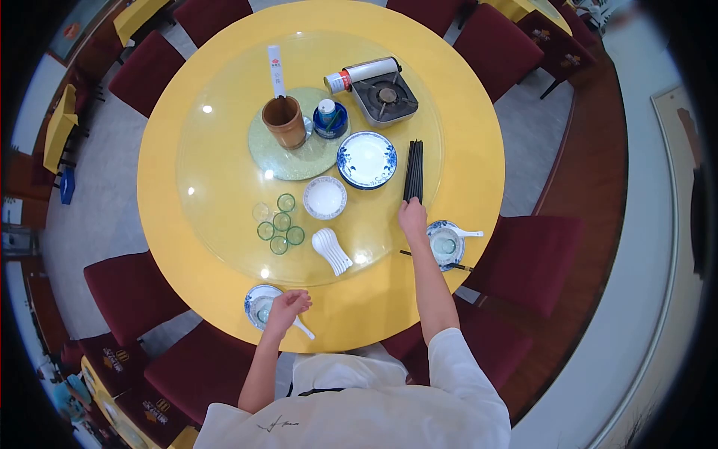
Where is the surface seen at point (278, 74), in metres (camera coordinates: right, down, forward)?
(-0.188, -0.352, 0.448)

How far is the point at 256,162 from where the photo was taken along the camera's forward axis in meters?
0.670

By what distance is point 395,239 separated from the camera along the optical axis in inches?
27.37

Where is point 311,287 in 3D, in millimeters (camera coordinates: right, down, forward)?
(-136, 197, 667)

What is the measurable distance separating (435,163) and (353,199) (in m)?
0.298

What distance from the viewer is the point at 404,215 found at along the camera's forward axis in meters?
0.560

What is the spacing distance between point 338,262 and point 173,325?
5.621 feet

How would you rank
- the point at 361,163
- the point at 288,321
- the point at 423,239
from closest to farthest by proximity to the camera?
the point at 288,321
the point at 423,239
the point at 361,163

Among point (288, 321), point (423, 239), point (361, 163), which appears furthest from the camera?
point (361, 163)

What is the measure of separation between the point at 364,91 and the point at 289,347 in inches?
33.63

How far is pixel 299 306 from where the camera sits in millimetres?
494

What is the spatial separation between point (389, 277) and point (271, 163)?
0.505 meters

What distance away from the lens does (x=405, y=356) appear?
100.3cm

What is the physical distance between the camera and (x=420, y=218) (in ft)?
1.776

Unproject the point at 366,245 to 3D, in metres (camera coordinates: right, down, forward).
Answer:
(0.030, 0.069, 0.685)

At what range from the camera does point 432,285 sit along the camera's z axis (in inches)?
17.18

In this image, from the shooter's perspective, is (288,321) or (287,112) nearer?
(288,321)

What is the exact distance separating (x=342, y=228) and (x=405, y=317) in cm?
35.6

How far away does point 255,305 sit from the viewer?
2.033 ft

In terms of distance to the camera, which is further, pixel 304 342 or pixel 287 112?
pixel 304 342

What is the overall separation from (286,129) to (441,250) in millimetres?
558

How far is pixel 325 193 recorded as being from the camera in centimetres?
58.6
